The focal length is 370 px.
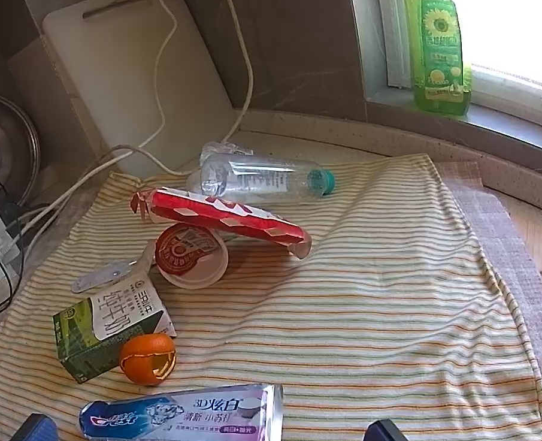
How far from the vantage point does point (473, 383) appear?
0.228m

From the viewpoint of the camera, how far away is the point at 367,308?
0.307m

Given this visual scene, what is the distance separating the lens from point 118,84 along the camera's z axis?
0.554 metres

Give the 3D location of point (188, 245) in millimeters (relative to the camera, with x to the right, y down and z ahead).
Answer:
(-87, 26, 384)

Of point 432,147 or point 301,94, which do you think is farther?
point 301,94

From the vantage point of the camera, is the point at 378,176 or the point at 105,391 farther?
the point at 378,176

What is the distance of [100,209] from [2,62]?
1.451 feet

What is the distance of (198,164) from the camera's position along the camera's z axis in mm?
661

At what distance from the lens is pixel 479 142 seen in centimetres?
48.5

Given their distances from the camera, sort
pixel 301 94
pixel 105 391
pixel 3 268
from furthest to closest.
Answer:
pixel 301 94 → pixel 3 268 → pixel 105 391

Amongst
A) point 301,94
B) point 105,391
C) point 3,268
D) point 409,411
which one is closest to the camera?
point 409,411

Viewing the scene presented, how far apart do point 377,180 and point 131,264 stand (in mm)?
335

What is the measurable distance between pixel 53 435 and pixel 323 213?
40.2cm

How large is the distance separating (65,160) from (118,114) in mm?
220

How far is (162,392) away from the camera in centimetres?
26.8

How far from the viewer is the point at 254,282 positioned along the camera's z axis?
370 mm

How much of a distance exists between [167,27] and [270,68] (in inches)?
8.05

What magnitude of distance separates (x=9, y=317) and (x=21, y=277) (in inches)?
3.05

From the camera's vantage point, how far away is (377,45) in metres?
0.577

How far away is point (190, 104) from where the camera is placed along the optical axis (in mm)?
662

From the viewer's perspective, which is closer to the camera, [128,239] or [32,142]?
[128,239]

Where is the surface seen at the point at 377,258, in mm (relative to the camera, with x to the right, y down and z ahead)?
(107, 34, 360)

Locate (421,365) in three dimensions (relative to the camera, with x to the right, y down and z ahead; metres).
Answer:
(0.119, 0.102, 0.250)
